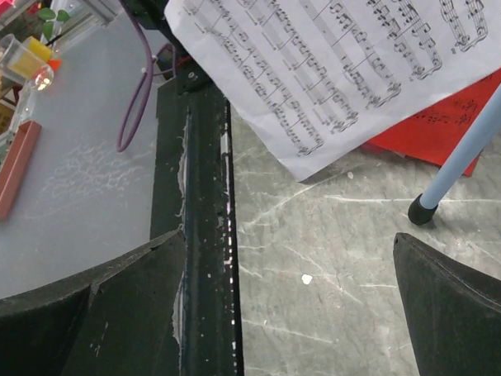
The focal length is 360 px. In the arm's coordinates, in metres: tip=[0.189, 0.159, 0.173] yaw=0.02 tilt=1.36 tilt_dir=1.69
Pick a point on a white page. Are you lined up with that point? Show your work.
White page: at (326, 69)
Where the gripper would land, going straight down: (386, 306)
Error right in the image ~ -0.008 m
Error up in the image ~ 0.173 m
Image right, in the arm's axes = (cos(yaw), sin(yaw)) = (cos(0.02), sin(0.02)) = (1.000, 0.020)
Image up, in the arm's axes = (-sin(yaw), cos(yaw)) = (-0.020, 1.000)
Move = error right * image right + error up * image up = -0.008 * (1.000, 0.020) + 0.173 * (-0.020, 1.000) = (-0.011, 0.173) m
Target = tip + move = (0.189, 0.159) + (-0.011, 0.173) = (0.178, 0.332) m
Distance to move = sqrt((-0.011)**2 + 0.173**2) = 0.173 m
Lined up (within 0.02 m)? 0.173 >= 0.02, so no
